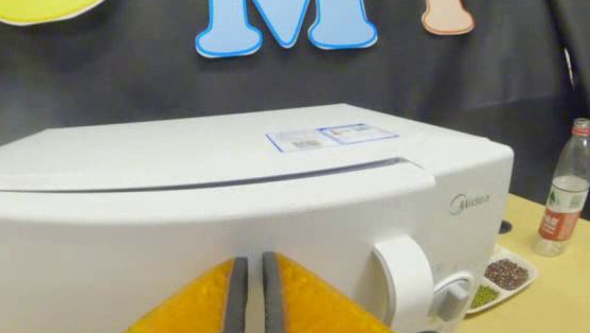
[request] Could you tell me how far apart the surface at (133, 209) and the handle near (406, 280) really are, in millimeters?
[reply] 143 mm
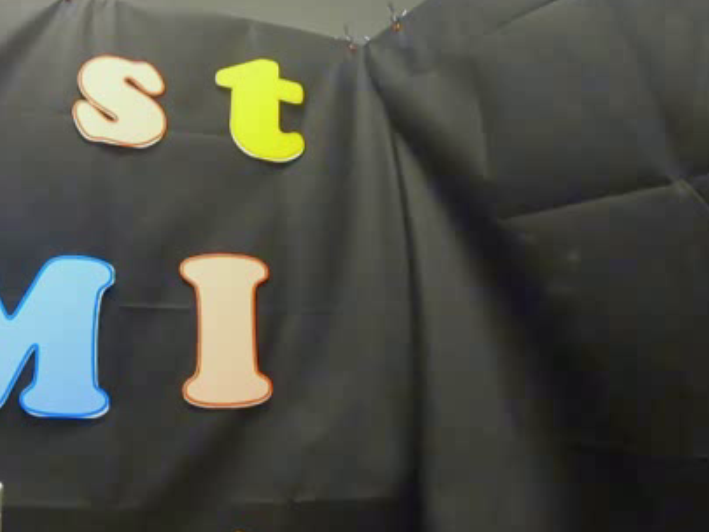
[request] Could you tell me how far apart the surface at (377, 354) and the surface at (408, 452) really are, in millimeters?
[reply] 215 mm
